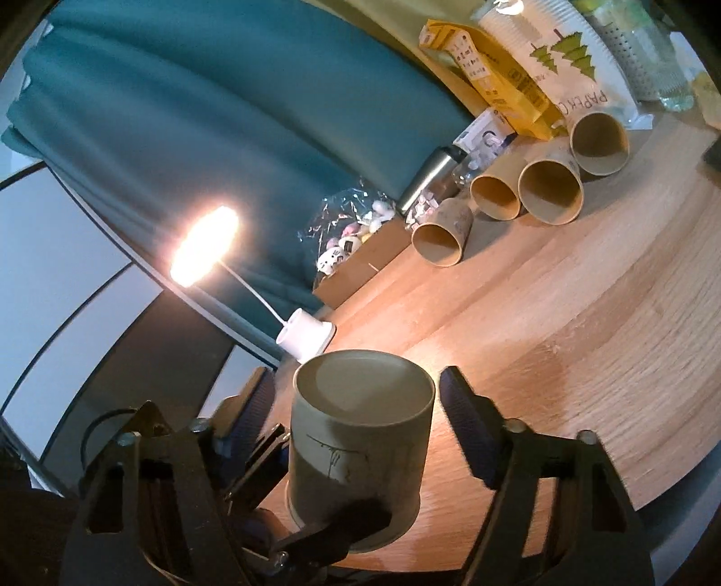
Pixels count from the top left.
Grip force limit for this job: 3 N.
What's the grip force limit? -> 3 N
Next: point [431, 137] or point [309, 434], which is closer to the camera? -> point [309, 434]
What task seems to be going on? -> Gripping an upside-down cup
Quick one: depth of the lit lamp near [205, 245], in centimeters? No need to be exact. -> approximately 41 cm
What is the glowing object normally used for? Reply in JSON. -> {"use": "giving light"}
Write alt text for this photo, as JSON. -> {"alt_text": "A black gripper around an upturned cup on a wooden table, with more cups, a lit lamp and a teal curtain behind"}
